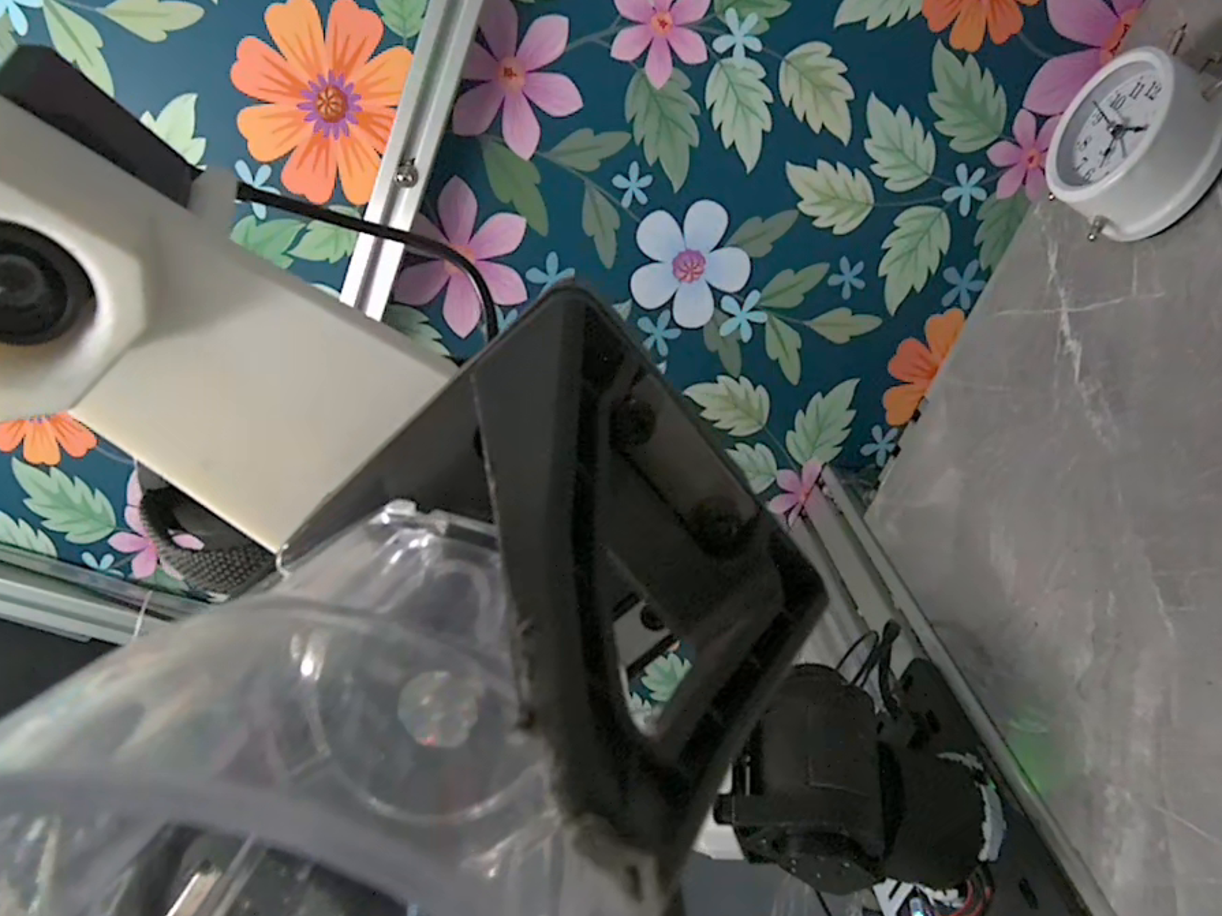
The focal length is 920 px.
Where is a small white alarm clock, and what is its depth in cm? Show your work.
Location: (1146, 127)
Opposite edges: (1069, 104), (1204, 194)
Size in the image = √((1204 − 1069)² + (194 − 104)²) = 162 px
Real size ≈ 8.8 cm
Depth = focal length × real size ÷ size in the image = 920 × 8.8 ÷ 162 = 50.0 cm
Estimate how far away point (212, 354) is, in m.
0.16
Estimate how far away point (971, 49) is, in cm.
63.8
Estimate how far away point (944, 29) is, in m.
0.63
